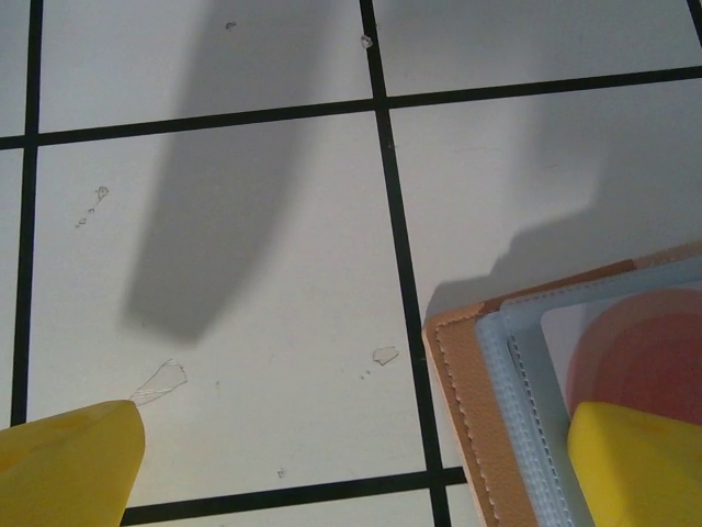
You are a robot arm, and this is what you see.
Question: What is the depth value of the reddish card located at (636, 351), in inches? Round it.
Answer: Somewhere near 4 inches.

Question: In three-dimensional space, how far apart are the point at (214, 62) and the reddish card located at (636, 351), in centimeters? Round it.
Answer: Close to 13 centimeters.

